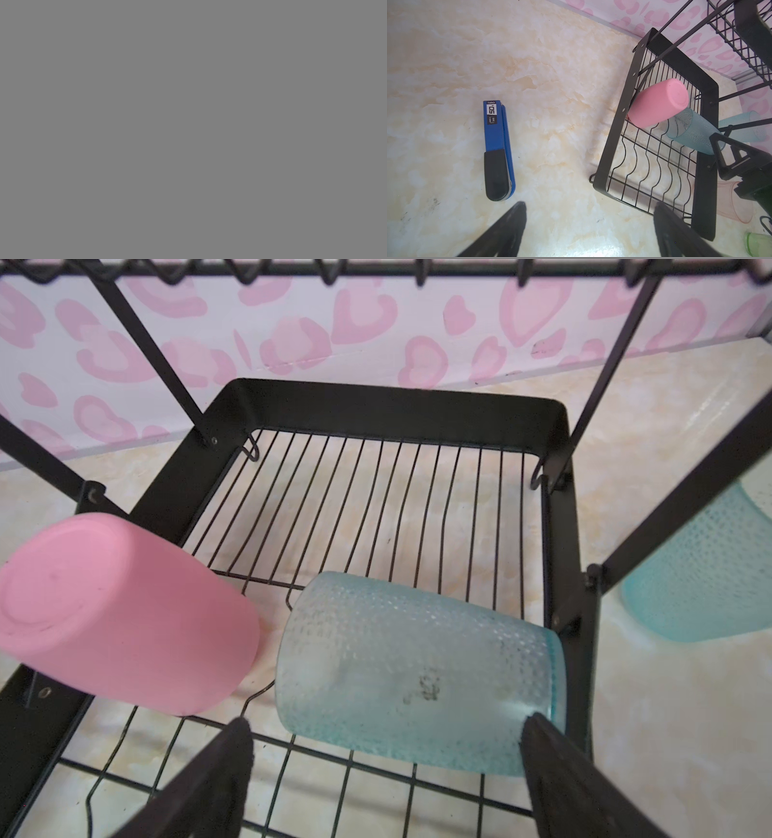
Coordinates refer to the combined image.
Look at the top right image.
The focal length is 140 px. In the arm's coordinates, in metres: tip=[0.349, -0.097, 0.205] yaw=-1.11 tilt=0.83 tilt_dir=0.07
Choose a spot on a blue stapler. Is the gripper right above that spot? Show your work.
Blue stapler: at (499, 150)
Going straight down, the gripper lands at: (546, 186)
Offset right in the image: about -0.077 m
Offset up in the image: about 0.053 m
Image right, in the arm's axes = (cos(yaw), sin(yaw)) = (cos(-1.11), sin(-1.11)) = (0.445, -0.896)
Image up, in the arm's axes = (-sin(yaw), cos(yaw)) = (0.896, 0.445)
Move = offset right * image right + offset up * image up = -0.077 * (0.445, -0.896) + 0.053 * (0.896, 0.445) = (0.013, 0.093) m
Goal = tip + move = (0.349, -0.097) + (0.013, 0.093) = (0.362, -0.004) m
Distance to move = sqrt(0.013^2 + 0.093^2) = 0.094 m
Lined up (within 0.02 m)? 0.094 >= 0.02, so no
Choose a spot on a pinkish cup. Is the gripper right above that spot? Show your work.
Pinkish cup: at (732, 202)
Going straight down, the gripper lands at: (546, 186)
Offset right in the image: about 0.388 m
Offset up in the image: about -0.040 m
Image right, in the arm's axes = (cos(yaw), sin(yaw)) = (cos(-1.11), sin(-1.11)) = (0.445, -0.896)
Image up, in the arm's axes = (-sin(yaw), cos(yaw)) = (0.896, 0.445)
Move = offset right * image right + offset up * image up = 0.388 * (0.445, -0.896) + (-0.040) * (0.896, 0.445) = (0.137, -0.365) m
Goal = tip + move = (0.349, -0.097) + (0.137, -0.365) = (0.486, -0.462) m
Distance to move = sqrt(0.137^2 + (-0.365)^2) = 0.390 m
Lined up (within 0.02 m)? 0.390 >= 0.02, so no
